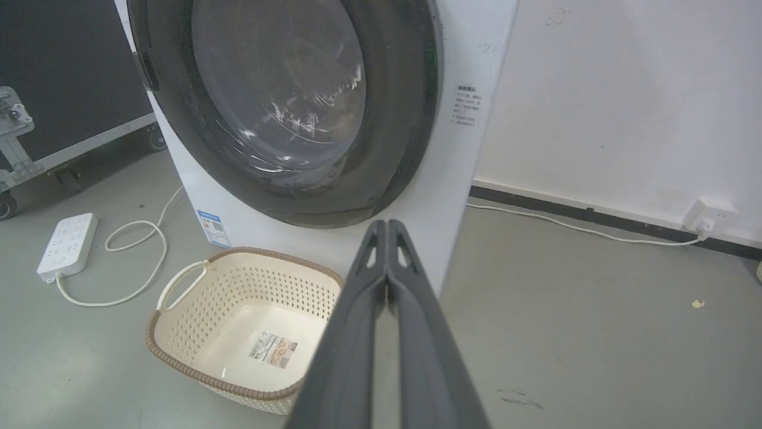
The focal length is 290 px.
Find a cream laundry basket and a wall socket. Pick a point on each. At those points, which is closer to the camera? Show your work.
Cream laundry basket: pixel (236, 332), depth: about 59.9 cm
Wall socket: pixel (705, 210), depth: about 77.3 cm
Compare the depths: 59.9 < 77.3
Answer: cream laundry basket
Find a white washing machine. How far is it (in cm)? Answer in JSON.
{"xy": [321, 96], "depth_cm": 45.0}
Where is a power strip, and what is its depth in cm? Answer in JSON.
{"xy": [64, 258], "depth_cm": 71.1}
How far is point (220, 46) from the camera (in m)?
0.45
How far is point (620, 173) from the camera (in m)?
0.82
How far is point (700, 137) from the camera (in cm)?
70.5
